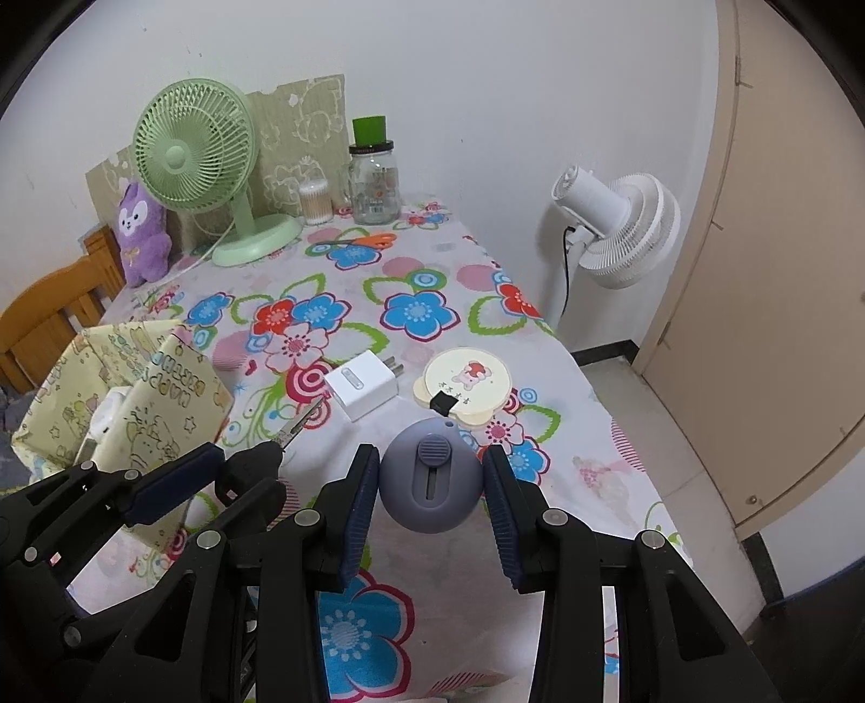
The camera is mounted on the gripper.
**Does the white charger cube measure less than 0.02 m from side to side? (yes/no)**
No.

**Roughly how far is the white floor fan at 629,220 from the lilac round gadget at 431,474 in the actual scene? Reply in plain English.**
~0.671 m

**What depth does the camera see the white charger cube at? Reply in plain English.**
Roughly 0.247 m.

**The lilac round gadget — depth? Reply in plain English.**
Estimated at 0.114 m.

